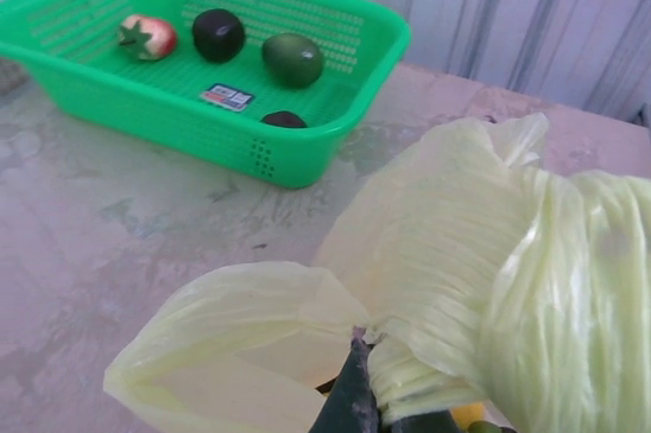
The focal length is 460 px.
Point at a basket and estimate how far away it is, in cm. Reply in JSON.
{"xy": [59, 25], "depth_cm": 48.8}
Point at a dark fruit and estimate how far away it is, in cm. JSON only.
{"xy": [217, 30], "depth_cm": 54.1}
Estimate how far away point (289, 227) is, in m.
0.42
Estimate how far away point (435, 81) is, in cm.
62.0
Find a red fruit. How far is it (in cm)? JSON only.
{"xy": [149, 37], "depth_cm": 53.2}
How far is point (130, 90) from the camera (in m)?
0.38
